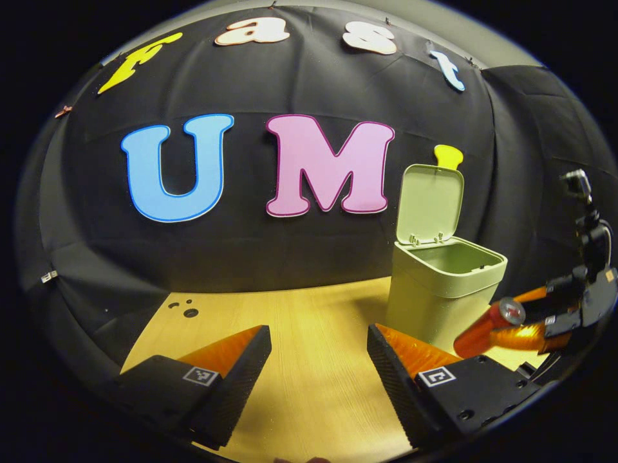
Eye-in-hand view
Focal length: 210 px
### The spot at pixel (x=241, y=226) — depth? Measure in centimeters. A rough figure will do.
about 54 centimeters

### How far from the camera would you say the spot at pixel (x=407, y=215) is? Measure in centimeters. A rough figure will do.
about 41 centimeters

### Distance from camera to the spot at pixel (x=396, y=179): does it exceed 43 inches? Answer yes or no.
no

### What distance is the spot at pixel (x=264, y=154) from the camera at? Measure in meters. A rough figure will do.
about 0.47 meters

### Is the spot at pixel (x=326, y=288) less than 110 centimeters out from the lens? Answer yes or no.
yes

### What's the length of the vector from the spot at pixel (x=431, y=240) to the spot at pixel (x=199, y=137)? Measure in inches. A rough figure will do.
about 25 inches

